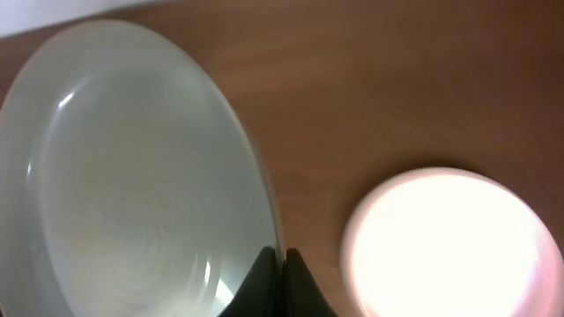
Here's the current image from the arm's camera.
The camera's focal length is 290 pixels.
> distance camera point x=471, y=176
A: 34.9 in
B: 20.2 in
C: 11.7 in
C
> Depth to point x=550, y=133, please.
A: 5.0 in
B: 7.6 in
C: 11.5 in
C
> Give the depth of point x=530, y=222 relative to the camera.
A: 23.1 in
B: 11.0 in
B
> From this vantage point, how far off is point x=496, y=230?
A: 5.2 in
B: 2.4 in
C: 11.3 in
C
> Depth to point x=555, y=160, please.
A: 19.6 in
B: 11.4 in
B
> Say the depth of point x=419, y=286.
A: 2.7 in
B: 11.7 in
C: 5.7 in
B
> Estimate how far from the lens point x=288, y=151 is.
A: 39.9 in
B: 7.9 in
C: 13.5 in
D: 23.2 in
C
